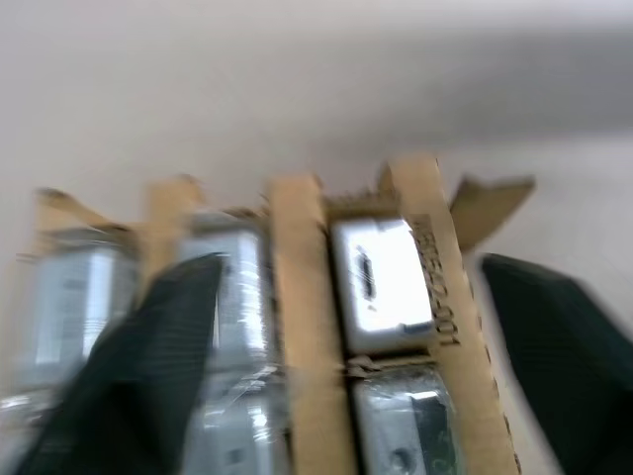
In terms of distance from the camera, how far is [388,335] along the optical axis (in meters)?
0.109

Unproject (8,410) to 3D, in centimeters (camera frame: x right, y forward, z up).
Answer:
(-8.4, 10.5, -4.7)

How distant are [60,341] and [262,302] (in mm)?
57

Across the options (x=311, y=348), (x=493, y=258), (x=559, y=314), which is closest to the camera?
(x=559, y=314)

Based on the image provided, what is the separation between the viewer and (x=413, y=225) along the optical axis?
0.130 meters

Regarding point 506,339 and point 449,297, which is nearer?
point 506,339

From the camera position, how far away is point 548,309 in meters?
0.071

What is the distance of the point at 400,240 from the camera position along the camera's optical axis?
0.385ft

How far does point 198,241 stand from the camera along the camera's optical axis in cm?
12.0

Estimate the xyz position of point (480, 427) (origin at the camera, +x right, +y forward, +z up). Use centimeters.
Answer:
(4.7, 11.2, -5.5)

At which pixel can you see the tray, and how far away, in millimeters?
(302, 298), 124 millimeters

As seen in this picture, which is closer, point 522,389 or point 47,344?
point 522,389

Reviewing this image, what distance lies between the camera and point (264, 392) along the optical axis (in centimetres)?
11.0

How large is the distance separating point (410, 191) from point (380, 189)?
0.015 metres

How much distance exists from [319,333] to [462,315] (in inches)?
1.78

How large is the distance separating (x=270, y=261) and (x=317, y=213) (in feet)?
0.076

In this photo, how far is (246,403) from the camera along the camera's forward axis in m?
0.107

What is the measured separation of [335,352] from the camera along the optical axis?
11.7 centimetres
